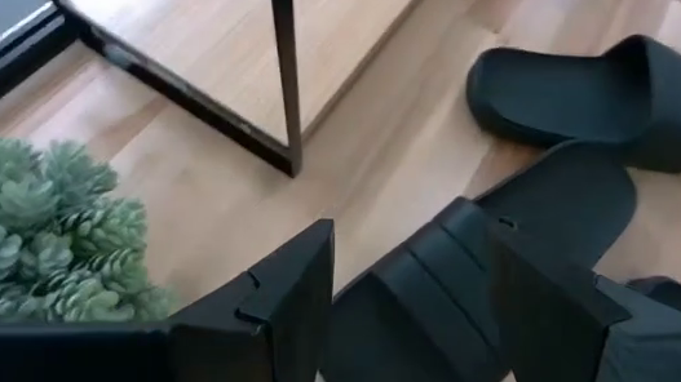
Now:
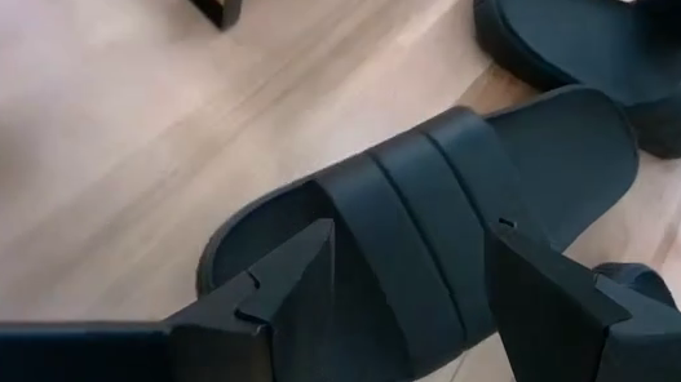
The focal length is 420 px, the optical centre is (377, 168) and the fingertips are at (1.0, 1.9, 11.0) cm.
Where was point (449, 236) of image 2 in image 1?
[472, 294]
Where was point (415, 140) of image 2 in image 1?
[432, 229]
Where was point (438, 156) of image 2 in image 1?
[451, 239]
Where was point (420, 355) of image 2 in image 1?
out of view
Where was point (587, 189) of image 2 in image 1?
[592, 224]
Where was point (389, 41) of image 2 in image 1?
[412, 146]
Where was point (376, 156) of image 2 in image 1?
[409, 247]
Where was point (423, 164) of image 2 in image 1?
[441, 247]
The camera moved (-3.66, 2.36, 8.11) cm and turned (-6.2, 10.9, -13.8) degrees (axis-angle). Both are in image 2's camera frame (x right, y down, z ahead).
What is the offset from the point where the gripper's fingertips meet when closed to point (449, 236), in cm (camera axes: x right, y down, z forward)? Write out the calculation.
Same point in image 1: (472, 294)
Lens distortion: small
Without the rotation = (472, 294) rotated by (6.2, -10.9, 13.8) degrees = (364, 253)
Shift in x = 364 − 449 = -85 px
Pixels from centre = 364 − 377 = -13 px
Depth = (focal length × move right − pixels from centre × move ahead) ÷ shift = (420 × (-3.66) − (-13) × 8.11) ÷ (-85) = (-1537.2 − (-105.43)) ÷ (-85) = -1431.77 ÷ (-85) = 16.8 cm
Right of the camera = (x − centre x) × depth ÷ focal length = (449 − 377) × 16.8 ÷ 420 = 2.9 cm
Down from the camera = (y − centre y) × depth ÷ focal length = (236 − 168) × 16.8 ÷ 420 = 2.7 cm
From the fingertips = (right, down, depth) − fingertips = (2.9, 2.7, 16.8) − (1.0, 1.9, 11.0) = (1.9, 0.8, 5.8) cm
Between the fingers? no
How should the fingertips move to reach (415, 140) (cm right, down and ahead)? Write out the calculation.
Same point in image 1: (432, 229)
Lens distortion: small
Without the rotation = (432, 229) rotated by (6.2, -10.9, 13.8) degrees = (342, 185)
Shift in x = 342 − 415 = -73 px
Pixels from centre = 342 − 377 = -35 px
Depth = (focal length × move right − pixels from centre × move ahead) ÷ shift = (420 × (-3.66) − (-35) × 8.11) ÷ (-73) = (-1537.2 − (-283.85)) ÷ (-73) = -1253.35 ÷ (-73) = 17.2 cm
Right of the camera = (x − centre x) × depth ÷ focal length = (415 − 377) × 17.2 ÷ 420 = 1.6 cm
Down from the camera = (y − centre y) × depth ÷ focal length = (140 − 168) × 17.2 ÷ 420 = -1.1 cm
From the fingertips = (right, down, depth) − fingertips = (1.6, -1.1, 17.2) − (1.0, 1.9, 11.0) = (0.6, -3.0, 6.2) cm
Between the fingers? no
